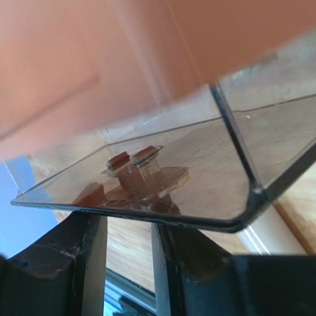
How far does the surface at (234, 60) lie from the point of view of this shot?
Approx. 0.061 meters.
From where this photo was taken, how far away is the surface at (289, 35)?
Approx. 0.071 meters.
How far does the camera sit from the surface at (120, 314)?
Approx. 0.585 meters.
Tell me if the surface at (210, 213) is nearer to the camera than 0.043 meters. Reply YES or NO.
NO.
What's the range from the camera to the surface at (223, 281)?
Approx. 0.041 meters.
